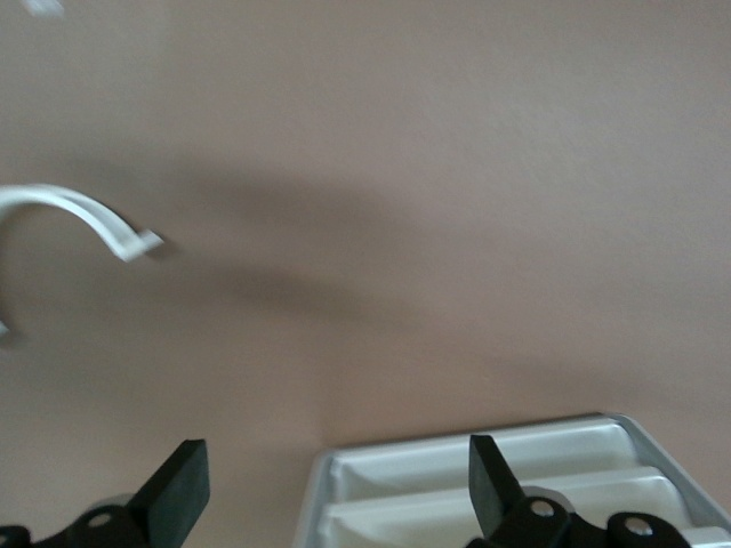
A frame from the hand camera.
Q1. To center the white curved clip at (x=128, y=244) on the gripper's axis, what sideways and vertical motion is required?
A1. left 184 millimetres, then up 73 millimetres

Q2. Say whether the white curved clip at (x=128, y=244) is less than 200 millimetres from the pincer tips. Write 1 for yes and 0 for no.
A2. 0

